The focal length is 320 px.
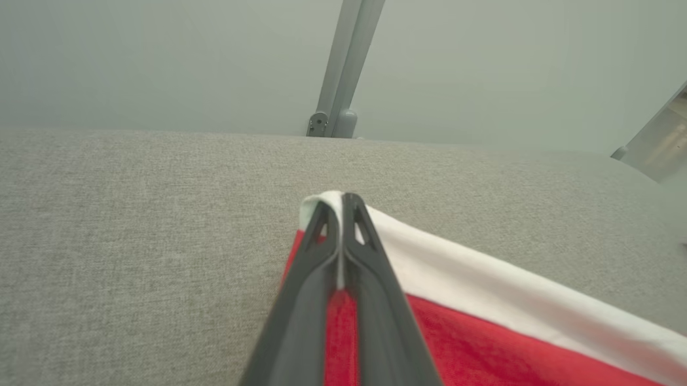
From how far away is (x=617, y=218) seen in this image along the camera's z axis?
1.050 feet

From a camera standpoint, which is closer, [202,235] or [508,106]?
[202,235]

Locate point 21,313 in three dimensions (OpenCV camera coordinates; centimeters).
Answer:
(-12.7, 4.8, 11.7)

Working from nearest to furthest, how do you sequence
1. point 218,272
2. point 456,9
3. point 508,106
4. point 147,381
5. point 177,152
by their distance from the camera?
point 147,381, point 218,272, point 177,152, point 456,9, point 508,106

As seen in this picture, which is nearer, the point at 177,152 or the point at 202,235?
the point at 202,235

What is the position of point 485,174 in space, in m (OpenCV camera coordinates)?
(0.132, -0.018, 0.302)

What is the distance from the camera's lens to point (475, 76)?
549 mm

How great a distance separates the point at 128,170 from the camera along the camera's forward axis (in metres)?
0.185

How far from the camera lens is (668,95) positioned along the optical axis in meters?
0.732

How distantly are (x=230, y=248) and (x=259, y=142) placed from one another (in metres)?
0.103

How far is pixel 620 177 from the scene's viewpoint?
1.319 feet

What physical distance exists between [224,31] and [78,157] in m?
0.265

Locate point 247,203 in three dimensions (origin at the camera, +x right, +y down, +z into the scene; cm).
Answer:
(-5.8, 0.6, 19.3)

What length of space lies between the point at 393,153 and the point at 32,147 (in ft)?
0.836

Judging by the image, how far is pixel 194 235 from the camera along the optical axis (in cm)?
16.6

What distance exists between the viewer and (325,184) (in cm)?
22.7

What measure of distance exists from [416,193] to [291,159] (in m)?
0.098

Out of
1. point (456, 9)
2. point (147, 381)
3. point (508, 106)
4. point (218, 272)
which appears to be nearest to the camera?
point (147, 381)

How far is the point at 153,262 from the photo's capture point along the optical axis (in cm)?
14.9

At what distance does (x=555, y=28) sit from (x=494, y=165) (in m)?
0.373

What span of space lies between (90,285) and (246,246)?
70 mm

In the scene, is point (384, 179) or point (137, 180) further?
point (384, 179)

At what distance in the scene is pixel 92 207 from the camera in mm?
159
